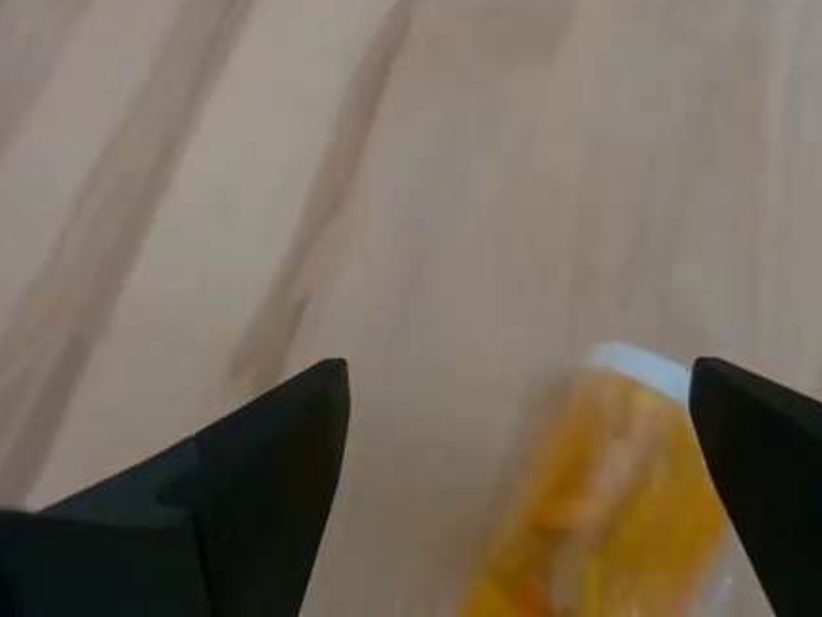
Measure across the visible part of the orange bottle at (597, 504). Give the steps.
Actual size ≈ 5.1 cm
Opposite edges: (525, 469), (714, 561)
Size in pixels = √((714 - 525)² + (561 - 469)²) = 210 px
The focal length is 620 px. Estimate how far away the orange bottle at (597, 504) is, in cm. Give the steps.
Depth = focal length · actual size / size in pixels = 620 · 5.1 / 210 = 15.1 cm
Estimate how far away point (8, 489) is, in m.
0.14
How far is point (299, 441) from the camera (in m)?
0.08
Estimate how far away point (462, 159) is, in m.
0.18
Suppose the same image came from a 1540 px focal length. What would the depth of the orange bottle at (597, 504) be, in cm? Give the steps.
Depth = focal length · actual size / size in pixels = 1540 · 5.1 / 210 = 37.4 cm
